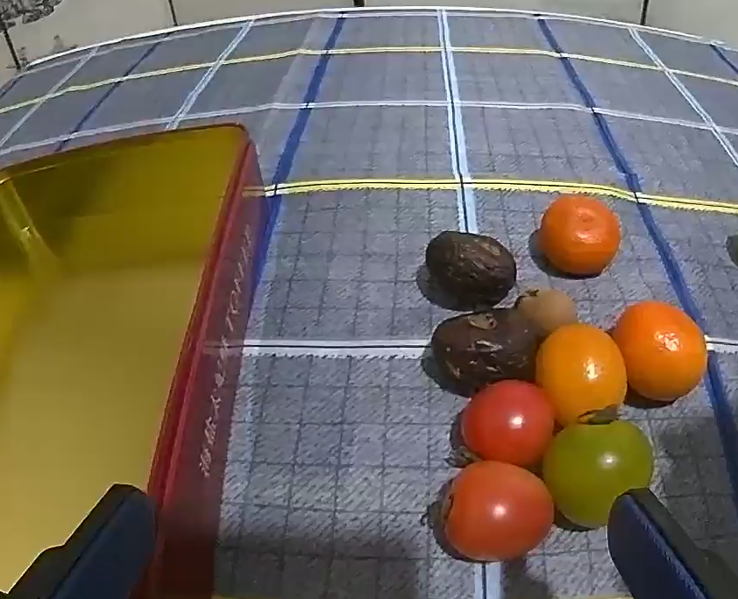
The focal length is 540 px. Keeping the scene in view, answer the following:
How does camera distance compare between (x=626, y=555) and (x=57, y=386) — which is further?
(x=57, y=386)

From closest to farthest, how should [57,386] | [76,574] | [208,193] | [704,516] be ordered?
[76,574], [704,516], [57,386], [208,193]

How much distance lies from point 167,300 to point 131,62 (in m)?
0.387

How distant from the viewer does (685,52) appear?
0.449m

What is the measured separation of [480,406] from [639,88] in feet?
1.145

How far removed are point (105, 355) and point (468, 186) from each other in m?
0.207

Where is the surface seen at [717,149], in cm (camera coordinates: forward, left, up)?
(31.7, -24.8, 11.2)

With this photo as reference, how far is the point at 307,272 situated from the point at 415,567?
14.4cm

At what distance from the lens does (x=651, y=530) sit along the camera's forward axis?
0.263 ft

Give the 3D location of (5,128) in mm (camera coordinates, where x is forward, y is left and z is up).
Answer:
(434, 366, 179)

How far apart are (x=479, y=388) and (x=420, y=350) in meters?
0.035

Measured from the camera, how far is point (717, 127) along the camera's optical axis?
1.112 ft

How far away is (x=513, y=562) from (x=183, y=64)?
1.624 feet

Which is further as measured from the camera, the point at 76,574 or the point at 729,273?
the point at 729,273

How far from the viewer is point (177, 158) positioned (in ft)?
0.899

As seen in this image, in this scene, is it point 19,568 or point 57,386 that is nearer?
point 19,568

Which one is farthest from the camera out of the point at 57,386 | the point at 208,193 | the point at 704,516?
the point at 208,193

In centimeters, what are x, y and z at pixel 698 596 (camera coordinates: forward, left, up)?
(6.2, -5.0, -4.5)

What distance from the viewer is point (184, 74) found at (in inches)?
17.51

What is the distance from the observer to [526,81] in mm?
384

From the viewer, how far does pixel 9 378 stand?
22.0 cm

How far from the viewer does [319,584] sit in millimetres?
156

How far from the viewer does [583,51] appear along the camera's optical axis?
432mm
